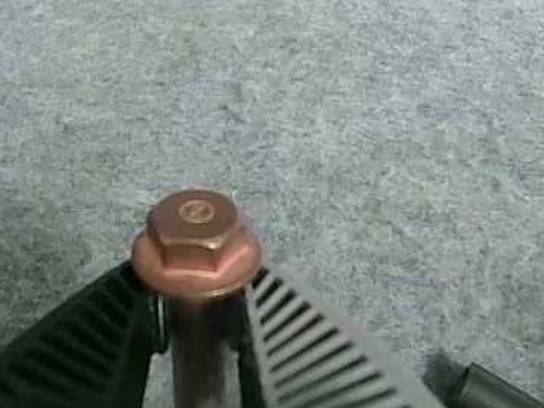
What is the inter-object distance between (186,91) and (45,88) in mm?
62

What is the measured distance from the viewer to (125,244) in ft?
0.815

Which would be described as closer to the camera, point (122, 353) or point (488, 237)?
point (122, 353)

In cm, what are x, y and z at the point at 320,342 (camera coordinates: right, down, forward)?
(0.7, 2.0, 10.3)

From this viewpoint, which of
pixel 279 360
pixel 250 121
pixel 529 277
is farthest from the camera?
pixel 250 121

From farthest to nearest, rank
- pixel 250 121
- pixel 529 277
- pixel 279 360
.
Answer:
1. pixel 250 121
2. pixel 529 277
3. pixel 279 360

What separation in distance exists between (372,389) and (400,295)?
158 millimetres

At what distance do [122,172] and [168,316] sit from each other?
0.512 ft

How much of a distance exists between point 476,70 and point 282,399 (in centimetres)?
26.2

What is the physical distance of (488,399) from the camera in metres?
0.216

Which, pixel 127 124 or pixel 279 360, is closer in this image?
pixel 279 360

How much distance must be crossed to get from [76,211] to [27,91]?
69 millimetres

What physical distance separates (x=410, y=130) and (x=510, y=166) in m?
0.042

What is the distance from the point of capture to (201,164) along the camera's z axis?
273 millimetres

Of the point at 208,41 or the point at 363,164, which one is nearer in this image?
the point at 363,164

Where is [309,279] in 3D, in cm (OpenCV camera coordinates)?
(1.3, 2.7, 24.9)

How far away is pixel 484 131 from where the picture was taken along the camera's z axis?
299 millimetres

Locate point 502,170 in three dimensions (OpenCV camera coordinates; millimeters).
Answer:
(94, -14, 287)

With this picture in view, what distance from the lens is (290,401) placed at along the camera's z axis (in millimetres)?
93

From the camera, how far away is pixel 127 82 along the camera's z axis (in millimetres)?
296

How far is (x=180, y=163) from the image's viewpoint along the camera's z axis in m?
0.273

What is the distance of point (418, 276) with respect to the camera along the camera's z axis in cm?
25.4

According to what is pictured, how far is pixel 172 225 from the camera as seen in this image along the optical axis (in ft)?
0.385
